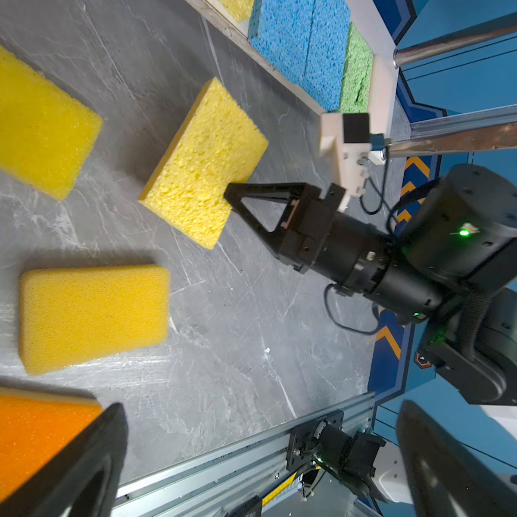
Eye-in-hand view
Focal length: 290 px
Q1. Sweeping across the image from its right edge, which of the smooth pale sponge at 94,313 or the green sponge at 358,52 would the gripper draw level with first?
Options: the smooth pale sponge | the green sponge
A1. the green sponge

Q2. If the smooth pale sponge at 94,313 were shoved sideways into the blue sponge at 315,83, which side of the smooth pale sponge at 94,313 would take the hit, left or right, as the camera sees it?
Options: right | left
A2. right

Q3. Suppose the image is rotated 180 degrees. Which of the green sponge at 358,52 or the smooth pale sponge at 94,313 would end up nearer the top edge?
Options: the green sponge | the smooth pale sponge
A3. the smooth pale sponge

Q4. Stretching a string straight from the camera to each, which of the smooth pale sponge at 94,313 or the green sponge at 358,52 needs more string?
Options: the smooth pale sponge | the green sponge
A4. the green sponge

